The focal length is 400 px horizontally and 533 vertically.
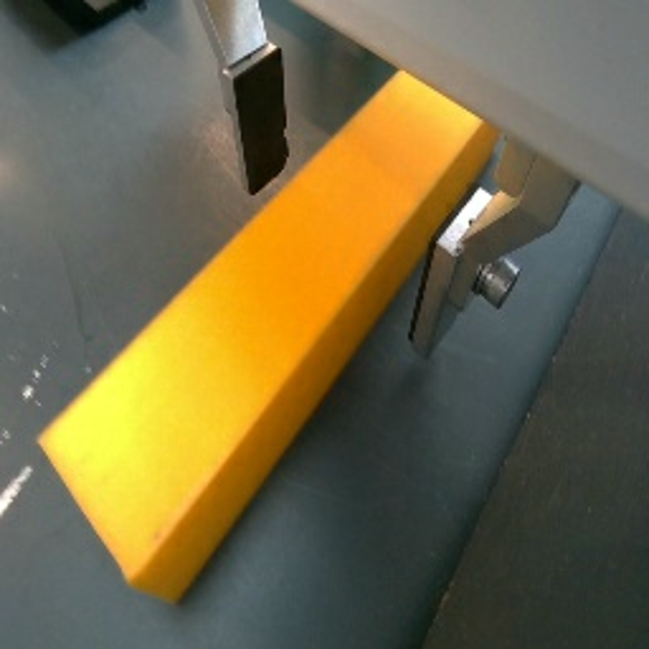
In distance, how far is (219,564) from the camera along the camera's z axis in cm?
11.8

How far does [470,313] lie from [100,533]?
13.5cm

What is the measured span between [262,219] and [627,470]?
11.6 centimetres

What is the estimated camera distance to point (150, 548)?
86 millimetres

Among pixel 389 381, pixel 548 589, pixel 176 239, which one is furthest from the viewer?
pixel 176 239

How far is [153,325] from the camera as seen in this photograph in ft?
0.357

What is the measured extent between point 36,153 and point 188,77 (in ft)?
0.262

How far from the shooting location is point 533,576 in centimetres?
10.2

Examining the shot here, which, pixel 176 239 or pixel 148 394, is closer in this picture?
pixel 148 394

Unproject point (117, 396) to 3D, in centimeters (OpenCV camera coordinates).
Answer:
(-5.1, 1.4, 10.0)

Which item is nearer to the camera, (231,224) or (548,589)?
(548,589)

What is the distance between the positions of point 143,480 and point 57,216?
12.5 centimetres

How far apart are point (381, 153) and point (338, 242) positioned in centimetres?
3.5

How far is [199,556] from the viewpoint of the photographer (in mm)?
110

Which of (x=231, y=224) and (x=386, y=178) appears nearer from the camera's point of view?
(x=386, y=178)

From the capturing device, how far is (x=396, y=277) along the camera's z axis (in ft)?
0.482

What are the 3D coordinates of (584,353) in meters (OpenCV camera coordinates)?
(0.090, 0.007, 0.132)

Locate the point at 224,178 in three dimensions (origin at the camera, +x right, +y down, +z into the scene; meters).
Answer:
(-0.043, -0.051, 0.183)

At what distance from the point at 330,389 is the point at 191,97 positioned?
5.66 inches

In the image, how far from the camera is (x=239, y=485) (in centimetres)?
10.9

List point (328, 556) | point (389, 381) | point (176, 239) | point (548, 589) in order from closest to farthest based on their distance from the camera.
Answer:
point (548, 589) → point (328, 556) → point (389, 381) → point (176, 239)

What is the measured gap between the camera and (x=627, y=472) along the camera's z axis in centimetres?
10.5

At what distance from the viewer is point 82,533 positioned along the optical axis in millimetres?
121
